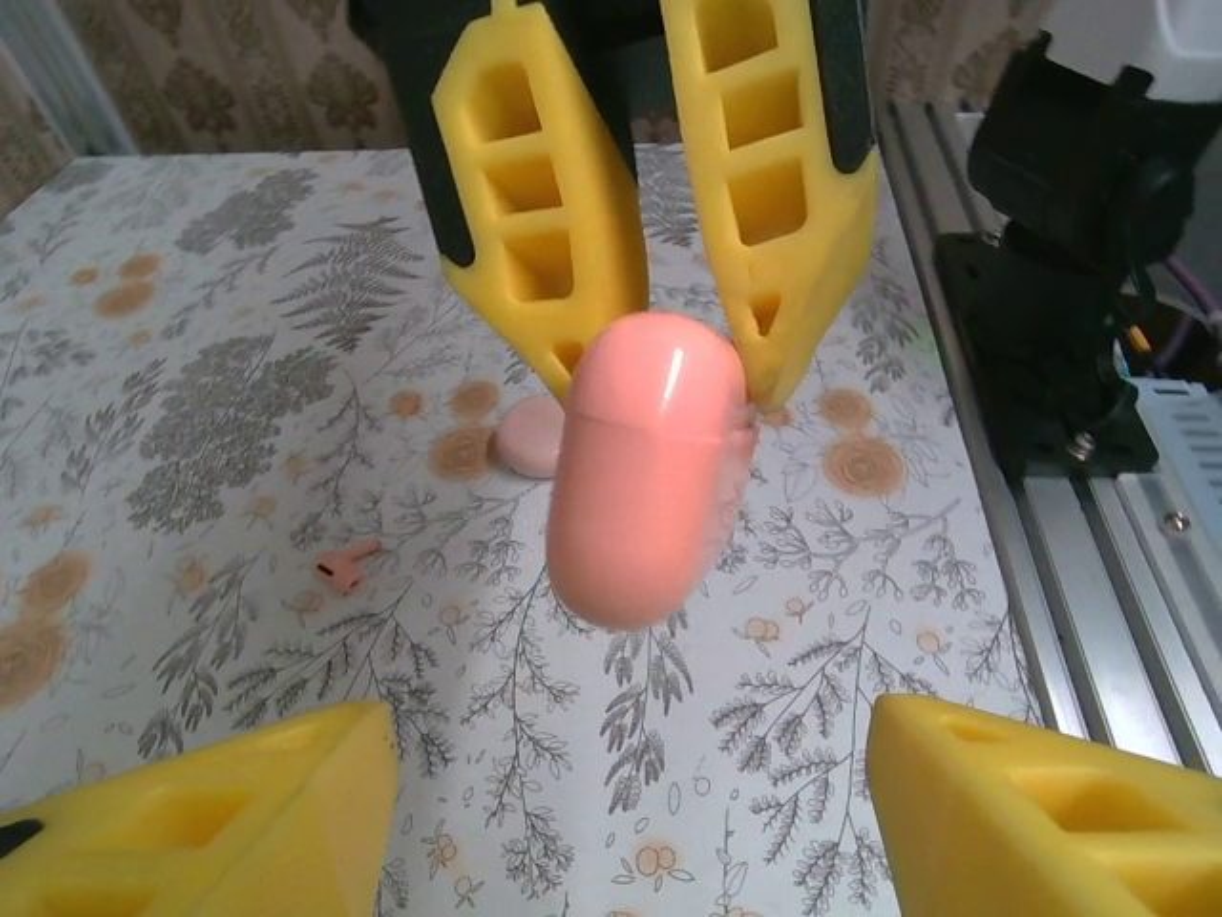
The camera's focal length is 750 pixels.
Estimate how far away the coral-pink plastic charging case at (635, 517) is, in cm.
9.7
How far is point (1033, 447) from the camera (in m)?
0.356
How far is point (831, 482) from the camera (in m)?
0.362
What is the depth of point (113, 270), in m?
0.537
